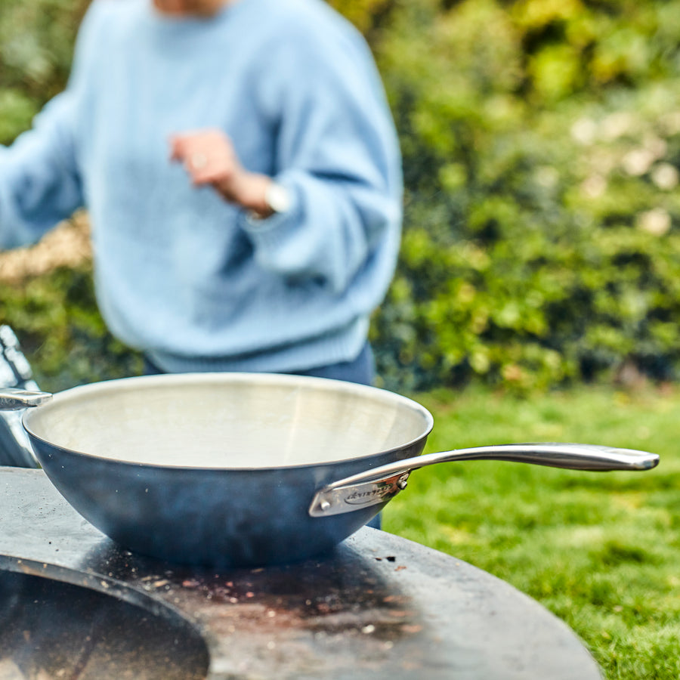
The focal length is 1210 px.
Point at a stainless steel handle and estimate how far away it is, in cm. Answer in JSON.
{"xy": [520, 452], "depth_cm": 85.3}
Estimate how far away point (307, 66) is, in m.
1.350
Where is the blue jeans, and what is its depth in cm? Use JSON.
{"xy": [334, 372], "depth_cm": 145.9}
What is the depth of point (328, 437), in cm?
103.7
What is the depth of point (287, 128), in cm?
137.4
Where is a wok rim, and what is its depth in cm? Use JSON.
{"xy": [230, 378], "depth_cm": 106.5}
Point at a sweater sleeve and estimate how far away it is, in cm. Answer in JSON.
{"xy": [332, 166], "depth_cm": 132.1}
